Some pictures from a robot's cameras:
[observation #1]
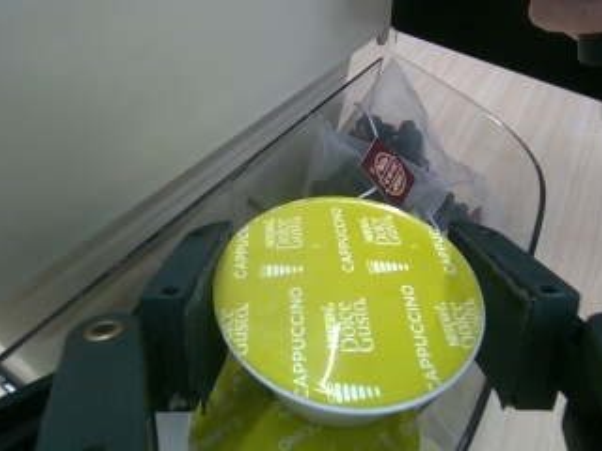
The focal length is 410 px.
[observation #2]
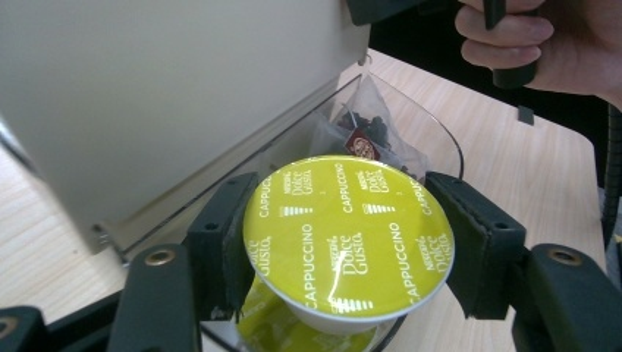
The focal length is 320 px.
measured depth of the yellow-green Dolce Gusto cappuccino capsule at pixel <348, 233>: 76mm
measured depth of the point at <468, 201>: 82mm
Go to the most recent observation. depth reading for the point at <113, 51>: 72mm
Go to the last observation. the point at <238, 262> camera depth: 77mm
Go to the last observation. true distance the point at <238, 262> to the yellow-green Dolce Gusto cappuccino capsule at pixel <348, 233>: 27mm
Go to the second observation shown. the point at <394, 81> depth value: 458mm
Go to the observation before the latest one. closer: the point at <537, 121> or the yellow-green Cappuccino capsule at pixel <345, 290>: the yellow-green Cappuccino capsule at pixel <345, 290>
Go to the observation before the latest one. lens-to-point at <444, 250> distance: 85mm
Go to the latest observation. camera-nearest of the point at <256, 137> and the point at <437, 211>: the point at <437, 211>
